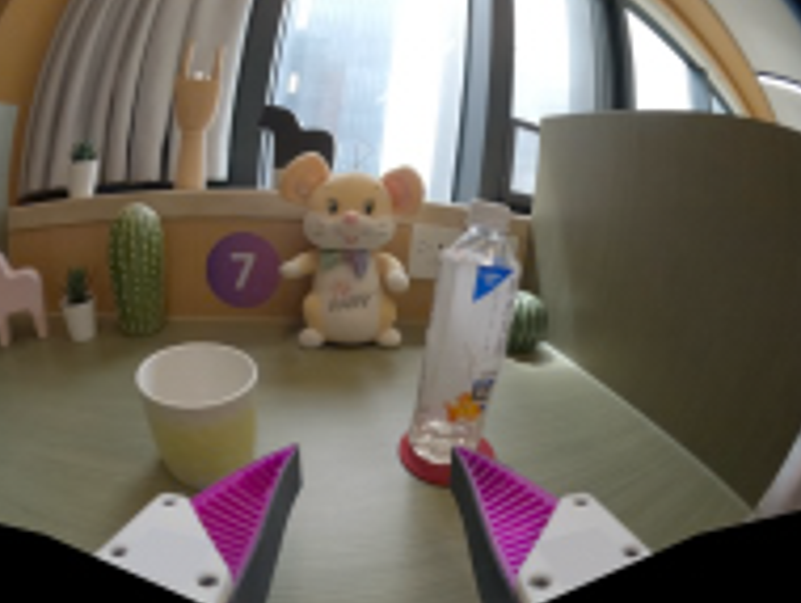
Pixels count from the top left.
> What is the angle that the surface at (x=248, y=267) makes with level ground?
Around 90°.
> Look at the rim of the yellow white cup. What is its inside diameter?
Around 8.7cm.
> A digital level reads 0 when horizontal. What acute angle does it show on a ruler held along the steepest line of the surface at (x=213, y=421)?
Around 86°.
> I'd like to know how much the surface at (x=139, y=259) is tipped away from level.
Around 90°.
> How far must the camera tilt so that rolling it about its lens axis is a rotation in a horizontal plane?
Around 73°.
